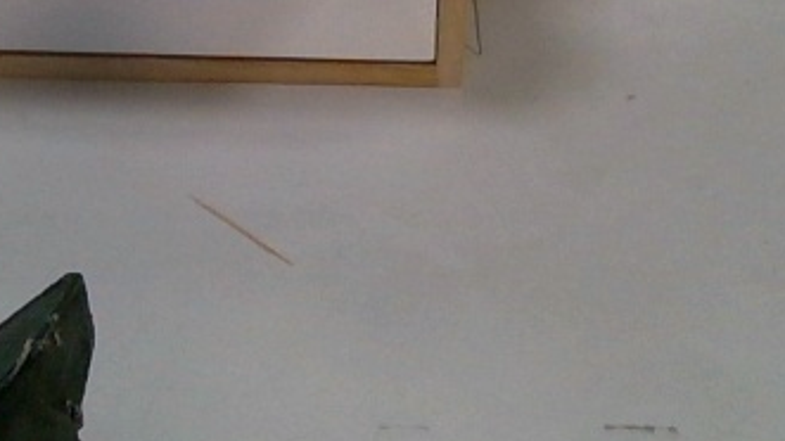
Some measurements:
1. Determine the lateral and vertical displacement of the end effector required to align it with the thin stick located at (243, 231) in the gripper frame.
left: 6.0 cm, then down: 15.1 cm
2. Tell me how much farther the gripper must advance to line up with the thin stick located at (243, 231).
19.8 cm
